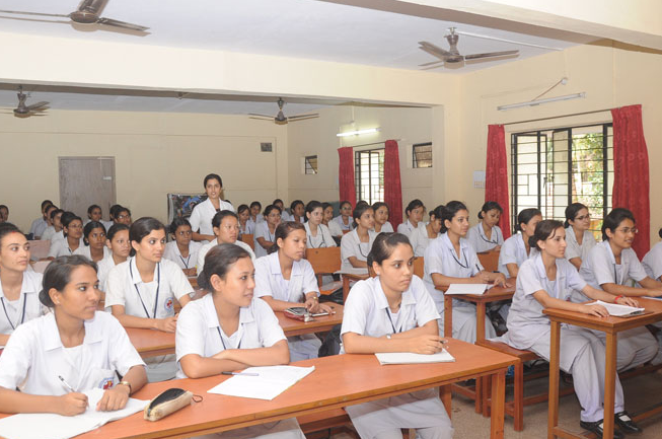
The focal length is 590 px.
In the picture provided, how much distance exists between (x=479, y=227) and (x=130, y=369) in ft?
18.9

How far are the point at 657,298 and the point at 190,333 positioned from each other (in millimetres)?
3239

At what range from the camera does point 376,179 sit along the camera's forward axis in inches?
458

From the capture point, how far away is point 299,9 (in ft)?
18.9

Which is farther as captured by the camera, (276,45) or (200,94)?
(200,94)

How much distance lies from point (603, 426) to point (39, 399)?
3033 mm

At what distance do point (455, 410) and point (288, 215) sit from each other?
28.7 ft

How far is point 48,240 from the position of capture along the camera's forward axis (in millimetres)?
8205

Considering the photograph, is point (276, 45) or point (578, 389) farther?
point (276, 45)

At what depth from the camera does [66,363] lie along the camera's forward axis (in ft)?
7.91

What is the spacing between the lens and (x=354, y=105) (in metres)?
12.0

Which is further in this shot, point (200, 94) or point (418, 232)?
point (200, 94)

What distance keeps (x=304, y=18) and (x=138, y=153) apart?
8.42 m

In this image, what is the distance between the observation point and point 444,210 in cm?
531

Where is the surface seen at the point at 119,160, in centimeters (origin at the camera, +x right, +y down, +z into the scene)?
(-465, -129, 1327)

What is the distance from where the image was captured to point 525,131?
8.17m

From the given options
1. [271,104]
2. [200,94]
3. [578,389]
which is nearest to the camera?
[578,389]

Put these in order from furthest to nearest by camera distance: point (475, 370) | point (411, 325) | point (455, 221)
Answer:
point (455, 221)
point (411, 325)
point (475, 370)

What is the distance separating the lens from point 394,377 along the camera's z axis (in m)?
2.39

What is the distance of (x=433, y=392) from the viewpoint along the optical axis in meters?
3.04

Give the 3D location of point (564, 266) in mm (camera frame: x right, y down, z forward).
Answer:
(1665, 333, 4177)

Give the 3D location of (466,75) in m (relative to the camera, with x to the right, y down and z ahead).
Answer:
(2.07, -2.19, 9.01)

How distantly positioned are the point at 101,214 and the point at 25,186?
6.49 feet
